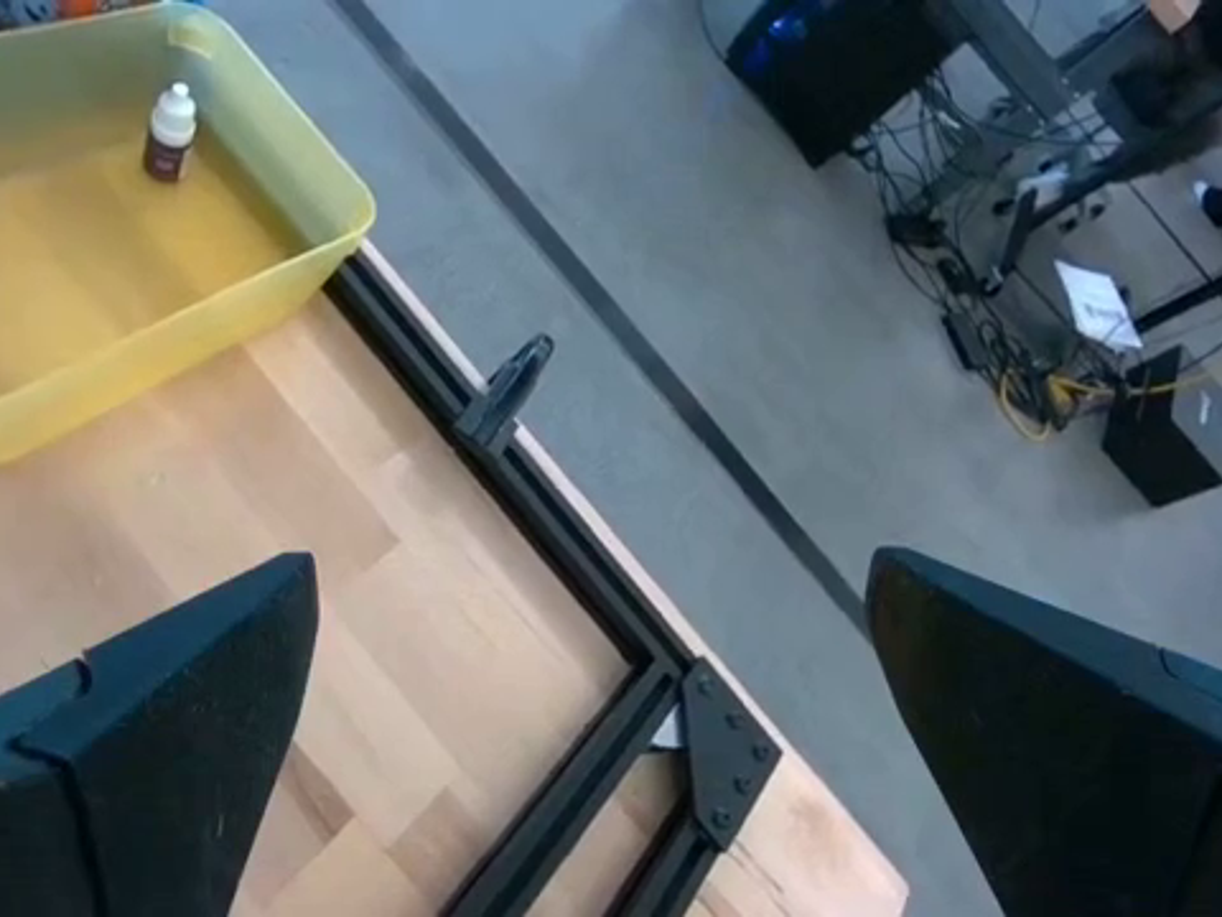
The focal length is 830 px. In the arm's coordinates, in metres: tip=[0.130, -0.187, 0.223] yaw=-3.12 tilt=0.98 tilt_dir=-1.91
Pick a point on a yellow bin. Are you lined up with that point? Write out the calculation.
Yellow bin: pixel (21, 278)
Where the gripper would land if it went straight down: (259, 805)
Gap right in the picture ≈ -0.125 m
Gap up in the picture ≈ 0.185 m
Picture right, in the arm's axes = (cos(yaw), sin(yaw)) = (cos(-3.12), sin(-3.12)) = (-1.000, -0.022)
Picture up, in the arm's axes = (-sin(yaw), cos(yaw)) = (0.022, -1.000)
Move = gap right × picture right + gap up × picture up = -0.125 × (-1.000, -0.022) + 0.185 × (0.022, -1.000) = (0.129, -0.182) m
Goal = tip + move = (0.130, -0.187) + (0.129, -0.182) = (0.259, -0.369) m
Length of the move = √(0.129² + (-0.182)²) = 0.223 m
Lined up (within 0.02 m)? 0.223 ≥ 0.02, so no
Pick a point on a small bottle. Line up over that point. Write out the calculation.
Small bottle: pixel (169, 141)
Where the gripper would land if it went straight down: (259, 805)
Gap right in the picture ≈ -0.087 m
Gap up in the picture ≈ 0.256 m
Picture right, in the arm's axes = (cos(yaw), sin(yaw)) = (cos(-3.12), sin(-3.12)) = (-1.000, -0.022)
Picture up, in the arm's axes = (-sin(yaw), cos(yaw)) = (0.022, -1.000)
Move = gap right × picture right + gap up × picture up = -0.087 × (-1.000, -0.022) + 0.256 × (0.022, -1.000) = (0.093, -0.254) m
Goal = tip + move = (0.130, -0.187) + (0.093, -0.254) = (0.223, -0.441) m
Length of the move = √(0.093² + (-0.254)²) = 0.270 m
Already lined up (within 0.02 m)? 0.270 ≥ 0.02, so no
